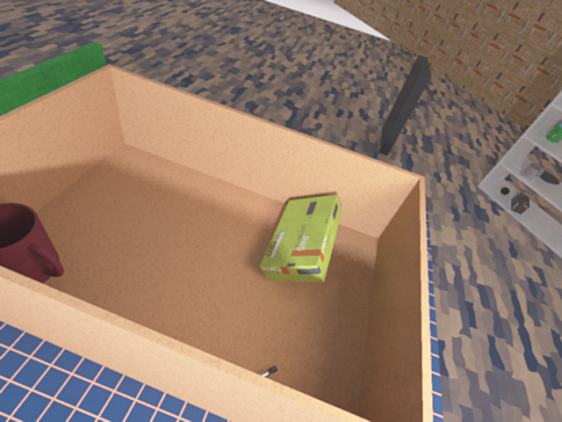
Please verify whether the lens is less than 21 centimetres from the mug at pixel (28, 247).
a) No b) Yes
a
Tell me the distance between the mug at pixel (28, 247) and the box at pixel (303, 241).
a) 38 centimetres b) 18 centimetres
a
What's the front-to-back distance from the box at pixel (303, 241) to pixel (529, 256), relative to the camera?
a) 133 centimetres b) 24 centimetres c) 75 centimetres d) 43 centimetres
a
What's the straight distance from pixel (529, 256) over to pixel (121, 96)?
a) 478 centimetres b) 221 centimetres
b
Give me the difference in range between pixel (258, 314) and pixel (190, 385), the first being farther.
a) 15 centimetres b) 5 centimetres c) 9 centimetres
a
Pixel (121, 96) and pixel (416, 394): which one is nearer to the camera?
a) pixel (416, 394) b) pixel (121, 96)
a
